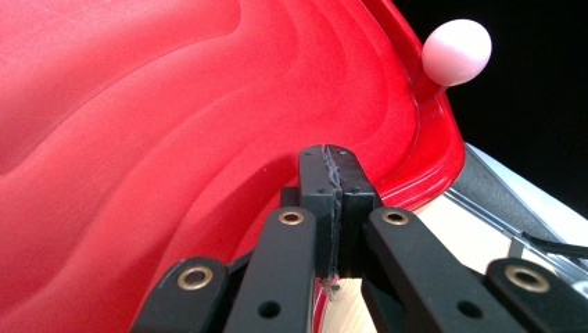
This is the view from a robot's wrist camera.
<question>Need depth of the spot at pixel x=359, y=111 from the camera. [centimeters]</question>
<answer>Depth: 14.4 cm.</answer>
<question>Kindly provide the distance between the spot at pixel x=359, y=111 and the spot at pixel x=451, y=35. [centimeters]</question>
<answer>Estimated: 5.8 cm.</answer>
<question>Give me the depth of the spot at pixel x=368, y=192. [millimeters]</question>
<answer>Estimated at 81 mm.</answer>
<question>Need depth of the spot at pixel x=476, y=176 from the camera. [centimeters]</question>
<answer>Maybe 137.7 cm.</answer>
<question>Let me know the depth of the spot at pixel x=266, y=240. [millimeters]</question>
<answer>I'd estimate 65 mm.</answer>
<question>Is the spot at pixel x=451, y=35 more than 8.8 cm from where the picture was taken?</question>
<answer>Yep.</answer>
